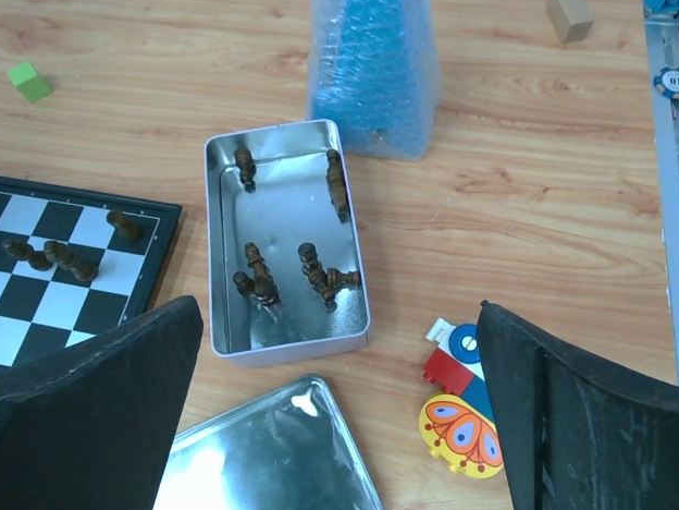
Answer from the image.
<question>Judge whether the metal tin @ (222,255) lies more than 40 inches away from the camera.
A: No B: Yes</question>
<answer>A: No</answer>
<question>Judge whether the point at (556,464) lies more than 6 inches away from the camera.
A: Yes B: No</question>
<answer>B: No</answer>
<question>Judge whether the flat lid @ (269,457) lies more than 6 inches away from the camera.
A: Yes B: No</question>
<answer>A: Yes</answer>
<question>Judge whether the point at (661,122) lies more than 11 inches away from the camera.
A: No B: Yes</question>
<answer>B: Yes</answer>
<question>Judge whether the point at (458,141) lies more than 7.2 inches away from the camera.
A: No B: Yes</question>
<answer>B: Yes</answer>
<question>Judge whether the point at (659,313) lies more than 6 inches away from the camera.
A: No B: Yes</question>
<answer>B: Yes</answer>
